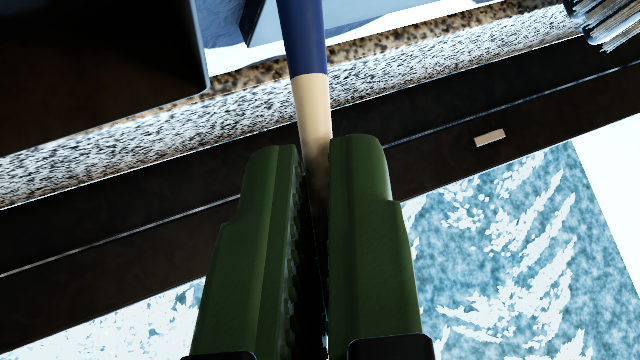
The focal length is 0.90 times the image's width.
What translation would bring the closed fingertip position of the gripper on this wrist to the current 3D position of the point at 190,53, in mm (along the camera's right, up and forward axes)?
(-92, 94, 273)

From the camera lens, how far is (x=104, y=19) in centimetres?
40.3

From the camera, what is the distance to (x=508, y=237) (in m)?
8.379

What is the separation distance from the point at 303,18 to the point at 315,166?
0.031 meters

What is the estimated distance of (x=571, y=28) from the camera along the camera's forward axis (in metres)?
0.985

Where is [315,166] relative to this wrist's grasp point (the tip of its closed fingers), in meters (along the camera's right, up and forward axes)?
(-0.003, 0.009, -0.010)

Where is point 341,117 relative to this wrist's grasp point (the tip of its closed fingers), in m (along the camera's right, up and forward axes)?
(0.032, 0.104, 0.777)

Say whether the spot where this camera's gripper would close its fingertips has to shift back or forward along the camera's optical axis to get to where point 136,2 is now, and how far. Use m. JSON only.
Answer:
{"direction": "forward", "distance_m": 0.274}

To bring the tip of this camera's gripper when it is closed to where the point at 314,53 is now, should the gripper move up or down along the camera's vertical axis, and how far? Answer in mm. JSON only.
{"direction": "up", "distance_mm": 33}

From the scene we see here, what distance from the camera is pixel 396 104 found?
3.084ft

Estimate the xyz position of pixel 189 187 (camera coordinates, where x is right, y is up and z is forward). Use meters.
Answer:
(-0.185, -0.011, 0.821)

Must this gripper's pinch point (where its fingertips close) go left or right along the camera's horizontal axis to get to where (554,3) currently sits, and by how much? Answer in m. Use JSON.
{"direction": "right", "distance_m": 0.318}

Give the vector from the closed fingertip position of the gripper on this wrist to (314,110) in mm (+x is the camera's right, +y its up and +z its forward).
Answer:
(-3, 21, -10)

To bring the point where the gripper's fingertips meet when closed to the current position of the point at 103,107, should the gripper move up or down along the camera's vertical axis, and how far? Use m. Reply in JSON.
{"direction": "up", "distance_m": 0.055}

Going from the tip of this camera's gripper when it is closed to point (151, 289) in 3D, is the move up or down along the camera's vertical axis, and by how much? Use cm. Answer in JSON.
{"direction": "down", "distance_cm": 13.8}

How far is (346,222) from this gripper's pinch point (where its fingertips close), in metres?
0.033

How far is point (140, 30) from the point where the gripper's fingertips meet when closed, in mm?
321

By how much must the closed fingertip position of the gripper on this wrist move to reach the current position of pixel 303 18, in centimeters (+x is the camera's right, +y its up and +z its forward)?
(-0.5, 4.0, -1.0)
